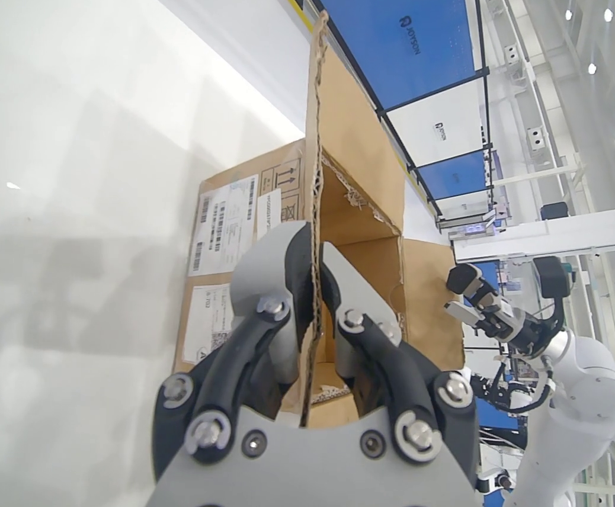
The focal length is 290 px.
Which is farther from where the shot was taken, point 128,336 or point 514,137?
point 514,137

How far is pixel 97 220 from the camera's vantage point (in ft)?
0.83

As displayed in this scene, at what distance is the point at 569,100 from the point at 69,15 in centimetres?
737.2

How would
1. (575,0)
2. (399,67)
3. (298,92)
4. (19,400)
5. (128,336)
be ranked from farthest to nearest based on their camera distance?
(575,0)
(399,67)
(298,92)
(128,336)
(19,400)

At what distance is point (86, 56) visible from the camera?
252 millimetres

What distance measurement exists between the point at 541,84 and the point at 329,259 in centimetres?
745.0

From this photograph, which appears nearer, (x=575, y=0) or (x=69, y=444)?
(x=69, y=444)

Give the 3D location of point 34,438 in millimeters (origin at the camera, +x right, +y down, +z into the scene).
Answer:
(-201, 136, 200)

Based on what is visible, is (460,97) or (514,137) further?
(514,137)

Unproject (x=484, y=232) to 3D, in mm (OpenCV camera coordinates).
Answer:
(3459, -408, 5363)

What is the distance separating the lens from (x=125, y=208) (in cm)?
27.3

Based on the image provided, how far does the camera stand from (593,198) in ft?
14.84

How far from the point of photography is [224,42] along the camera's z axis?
131.1 centimetres

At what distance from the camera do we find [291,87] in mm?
1752

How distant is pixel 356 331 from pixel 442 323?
45.5cm

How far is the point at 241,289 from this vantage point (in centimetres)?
9.8

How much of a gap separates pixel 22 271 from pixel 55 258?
2.3 centimetres

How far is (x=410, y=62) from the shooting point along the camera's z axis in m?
2.38

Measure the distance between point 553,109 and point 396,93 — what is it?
14.857 ft

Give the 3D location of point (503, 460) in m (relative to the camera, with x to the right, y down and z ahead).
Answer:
(2.890, 3.079, 3.952)

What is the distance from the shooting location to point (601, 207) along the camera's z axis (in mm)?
4438

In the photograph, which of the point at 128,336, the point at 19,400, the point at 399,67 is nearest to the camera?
the point at 19,400

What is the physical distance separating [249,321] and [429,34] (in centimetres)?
285.4
